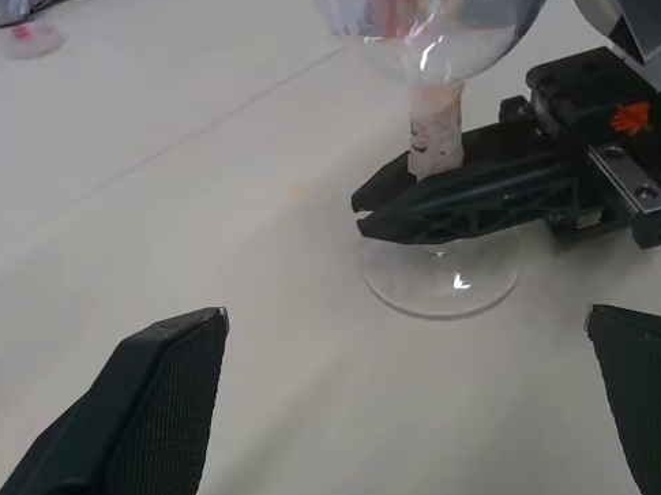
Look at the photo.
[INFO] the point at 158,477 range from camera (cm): 6.9
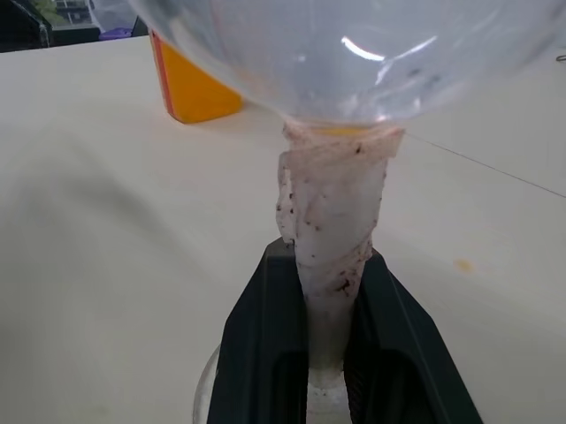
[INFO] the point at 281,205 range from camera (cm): 6.6
